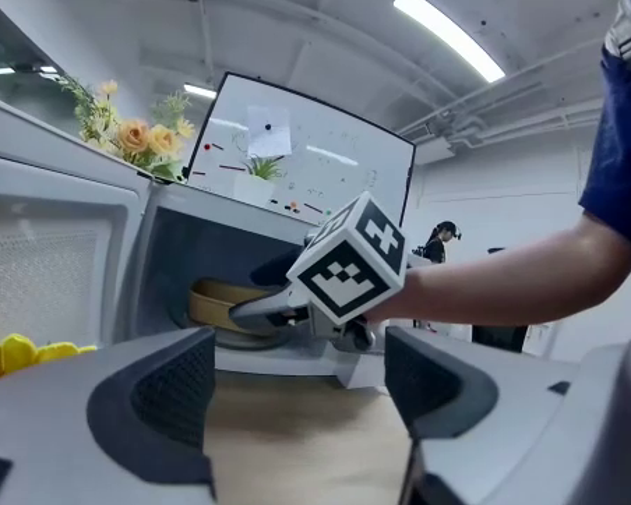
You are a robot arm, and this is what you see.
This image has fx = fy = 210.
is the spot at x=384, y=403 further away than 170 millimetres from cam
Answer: yes
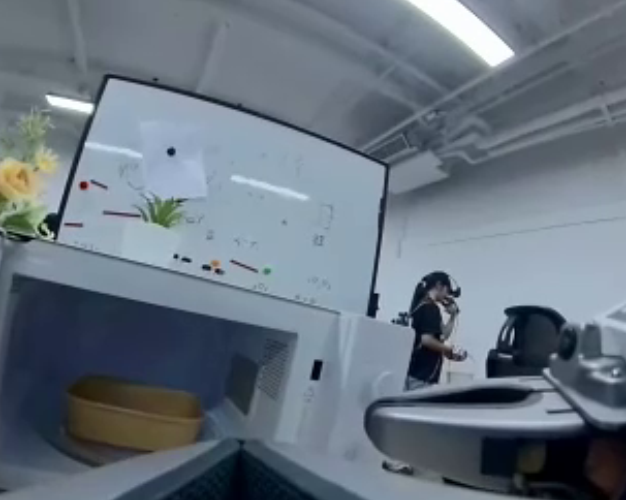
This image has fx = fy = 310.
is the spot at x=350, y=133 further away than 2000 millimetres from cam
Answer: yes
